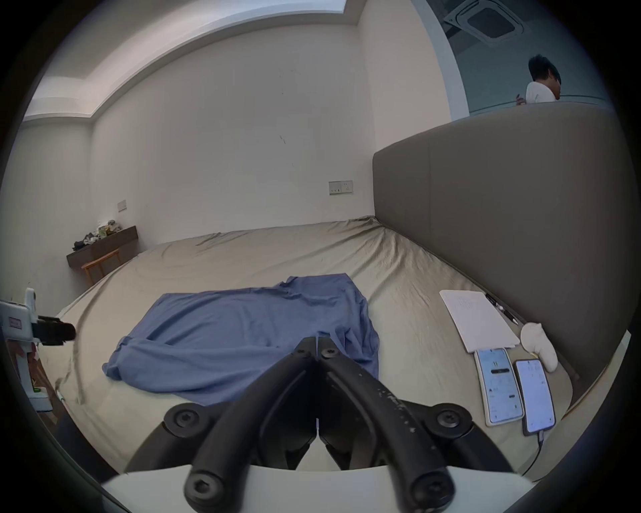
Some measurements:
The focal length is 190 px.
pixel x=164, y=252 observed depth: 1053 millimeters
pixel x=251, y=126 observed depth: 1112 millimeters
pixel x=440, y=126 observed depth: 467 millimeters
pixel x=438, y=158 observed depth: 520 millimeters
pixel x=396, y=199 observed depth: 933 millimeters
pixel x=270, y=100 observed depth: 1046 millimeters
